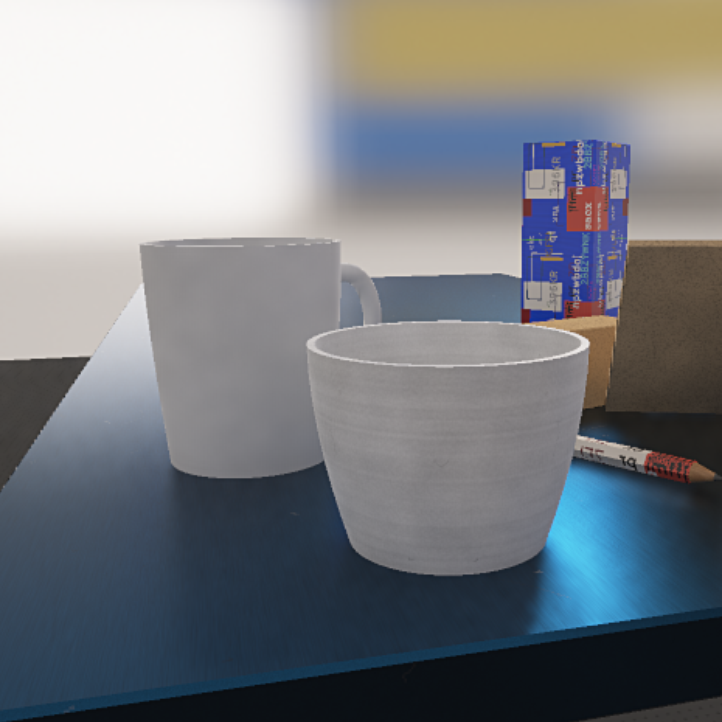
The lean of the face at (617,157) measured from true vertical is 0 deg.
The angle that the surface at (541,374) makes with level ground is 88 deg.
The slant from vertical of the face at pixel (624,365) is 42 deg.
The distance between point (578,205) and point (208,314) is 408 millimeters.
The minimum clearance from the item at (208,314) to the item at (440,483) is 45 millimeters.
